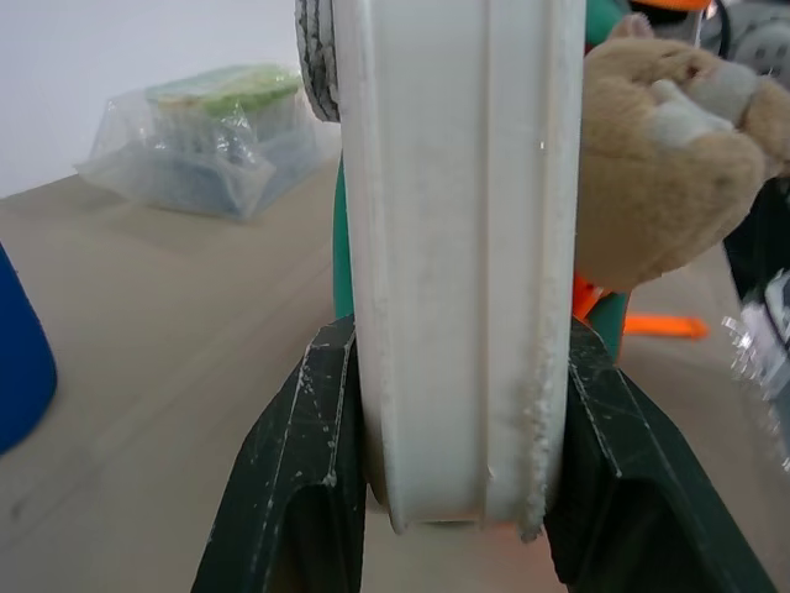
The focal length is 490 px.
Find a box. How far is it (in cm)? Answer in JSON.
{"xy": [457, 247], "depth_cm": 6.0}
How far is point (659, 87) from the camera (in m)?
0.144
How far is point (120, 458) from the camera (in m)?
0.279
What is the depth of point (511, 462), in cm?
6.4
